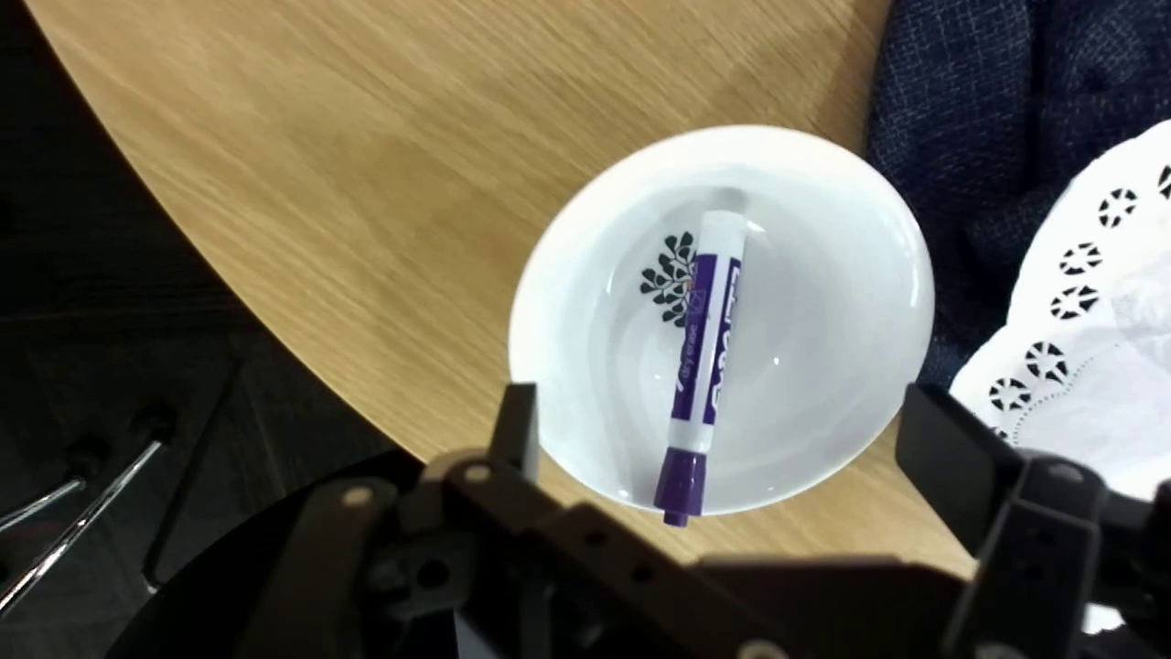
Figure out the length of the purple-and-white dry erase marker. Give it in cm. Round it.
11 centimetres
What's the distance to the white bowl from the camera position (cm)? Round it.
26 centimetres
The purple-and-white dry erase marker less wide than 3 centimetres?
yes
